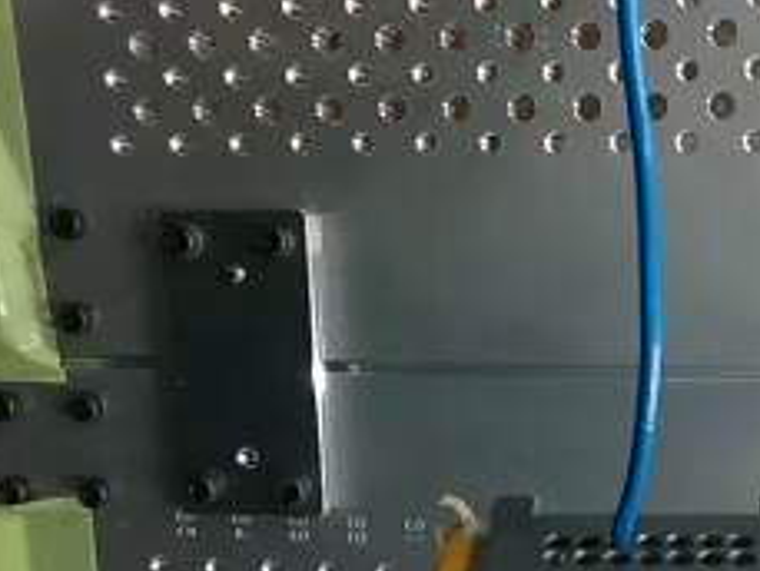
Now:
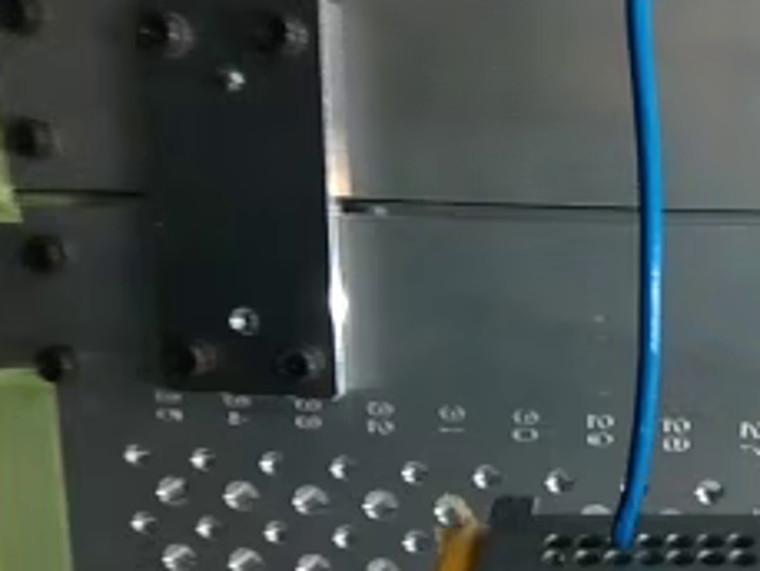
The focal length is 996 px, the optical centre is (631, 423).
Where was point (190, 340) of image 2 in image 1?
[204, 473]
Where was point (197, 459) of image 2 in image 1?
[209, 567]
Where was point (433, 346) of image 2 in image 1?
[398, 473]
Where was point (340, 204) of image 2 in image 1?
[324, 365]
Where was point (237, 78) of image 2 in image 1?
[240, 273]
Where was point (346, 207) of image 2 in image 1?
[330, 367]
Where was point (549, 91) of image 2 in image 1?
[483, 279]
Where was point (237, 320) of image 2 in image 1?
[241, 456]
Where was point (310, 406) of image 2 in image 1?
[300, 523]
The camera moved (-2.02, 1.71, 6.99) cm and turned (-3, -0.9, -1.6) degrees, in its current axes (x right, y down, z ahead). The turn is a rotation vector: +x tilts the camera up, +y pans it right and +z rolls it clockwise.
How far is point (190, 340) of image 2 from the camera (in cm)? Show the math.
Match in image 1: (204, 473)
Lens distortion: small
With the camera's turn undone = (204, 473) rotated by (3, 0.9, 1.6) degrees = (222, 409)
Shift in y = 409 - 340 = 69 px
Pixels from centre = 409 - 423 = -14 px
Depth = (focal length × move down - pixels from centre × move ahead) / shift = (996 × 1.71 - (-14) × 6.99) / 69 = (1703.16 - (-97.86)) / 69 = 1801.02 / 69 = 26.1 cm
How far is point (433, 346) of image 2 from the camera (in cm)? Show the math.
Match in image 1: (398, 473)
Lens distortion: small
With the camera's turn undone = (398, 473) rotated by (3, 0.9, 1.6) degrees = (414, 414)
Shift in y = 414 - 346 = 68 px
Pixels from centre = 414 - 423 = -9 px
Depth = (focal length × move down - pixels from centre × move ahead) / shift = (996 × 1.71 - (-9) × 6.99) / 68 = (1703.16 - (-62.91)) / 68 = 1766.07 / 68 = 26.0 cm
